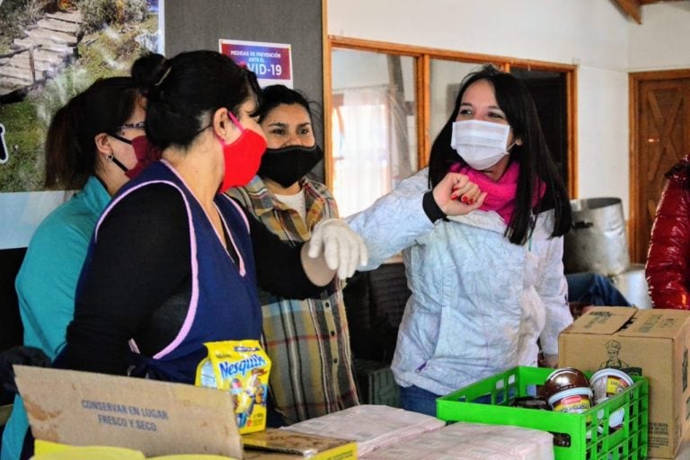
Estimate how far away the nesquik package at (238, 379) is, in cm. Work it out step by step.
Edge pixels: (242, 339), (242, 434)
True size: about 14.4 cm
Size in the image = 434 - 339 = 95 px
Focal length: about 910 px
Depth = focal length * true size / size in the image = 910 * 14.4 / 95 = 137.9 cm
